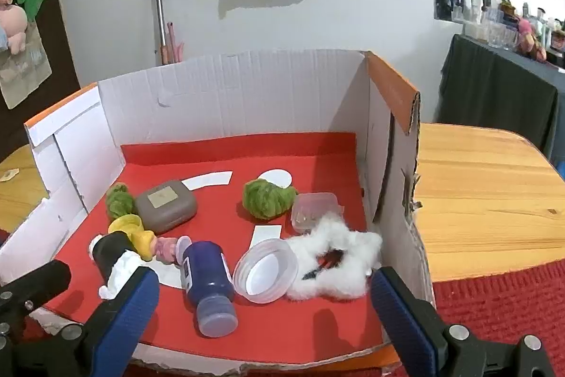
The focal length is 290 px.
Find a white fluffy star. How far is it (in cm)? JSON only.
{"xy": [336, 259], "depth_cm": 16.9}
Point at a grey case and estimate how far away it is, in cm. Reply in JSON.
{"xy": [168, 206], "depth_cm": 22.3}
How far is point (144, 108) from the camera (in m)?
0.279
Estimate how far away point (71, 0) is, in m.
1.010
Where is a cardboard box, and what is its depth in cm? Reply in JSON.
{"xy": [232, 92], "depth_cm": 26.1}
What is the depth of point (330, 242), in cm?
17.6
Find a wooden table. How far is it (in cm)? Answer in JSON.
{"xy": [493, 192], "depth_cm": 22.3}
